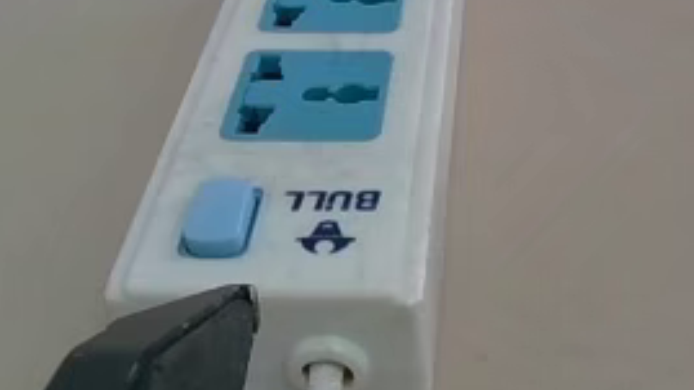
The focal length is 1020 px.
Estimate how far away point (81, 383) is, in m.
0.073
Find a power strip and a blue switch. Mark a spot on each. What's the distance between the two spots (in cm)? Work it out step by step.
Power strip: pixel (300, 171), depth ≈ 19.5 cm
Blue switch: pixel (220, 213), depth ≈ 18.3 cm
Gap in the image plane ≈ 1.5 cm
Depth gap = 19.5 − 18.3 = 1.2 cm
Distance = √(gap in the image plane² + depth gap²) = √(1.5² + 1.2²) = 1.9 cm
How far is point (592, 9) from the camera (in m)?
0.304
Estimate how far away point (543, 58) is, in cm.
28.5
